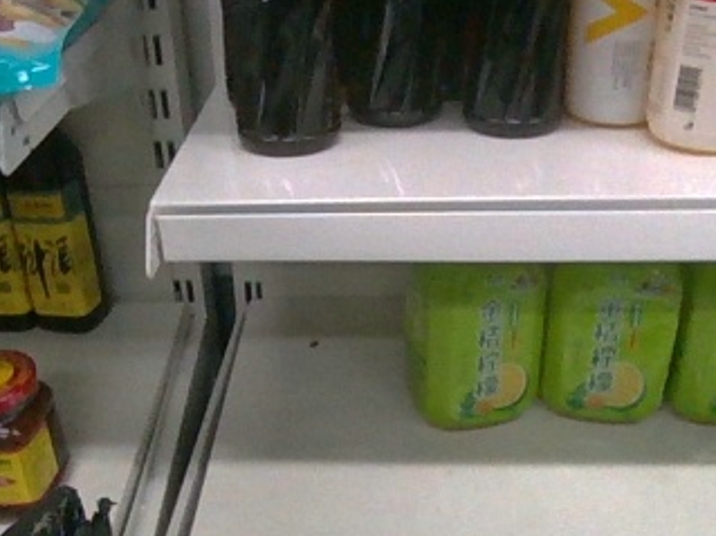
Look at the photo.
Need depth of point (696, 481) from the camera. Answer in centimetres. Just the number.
66.8
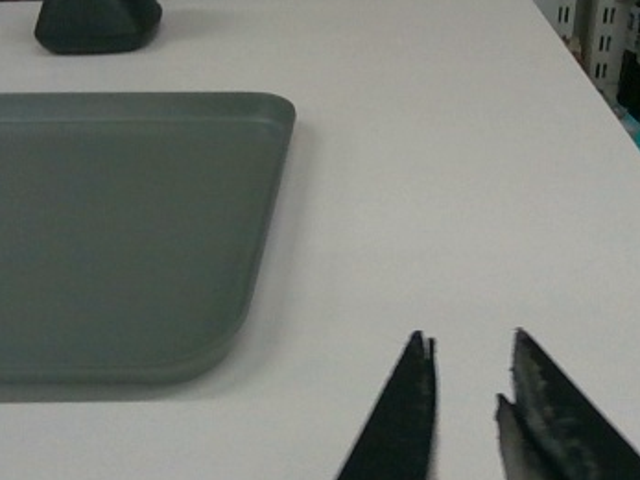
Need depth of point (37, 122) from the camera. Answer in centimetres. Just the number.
50.6
